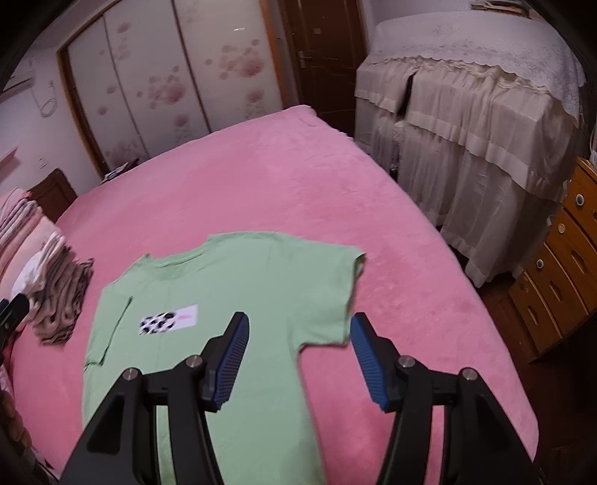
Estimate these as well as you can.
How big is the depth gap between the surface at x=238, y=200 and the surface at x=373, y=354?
The surface at x=238, y=200 is farther by 17.7 in.
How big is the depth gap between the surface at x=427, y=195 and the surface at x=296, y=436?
The surface at x=427, y=195 is farther by 28.8 in.
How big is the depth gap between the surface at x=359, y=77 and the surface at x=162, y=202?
The surface at x=359, y=77 is farther by 23.7 in.
